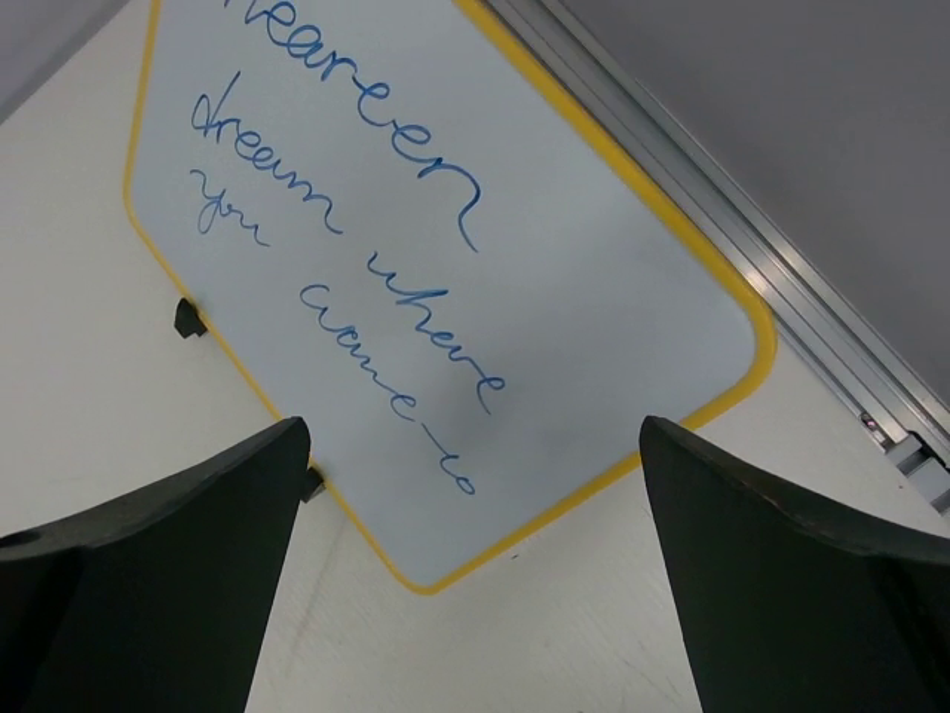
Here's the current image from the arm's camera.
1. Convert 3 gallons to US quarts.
Three US gallons is 12 US quarts.
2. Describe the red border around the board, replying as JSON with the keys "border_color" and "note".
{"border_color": "yellow", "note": "The board's border is yellow, not red."}
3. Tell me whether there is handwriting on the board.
Yes, there is.
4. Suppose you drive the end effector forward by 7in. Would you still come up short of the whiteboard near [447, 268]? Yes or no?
No.
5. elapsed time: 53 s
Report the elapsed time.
53 seconds
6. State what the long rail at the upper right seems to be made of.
The rail seems to be made of shiny, silvery metal, possibly aluminium.
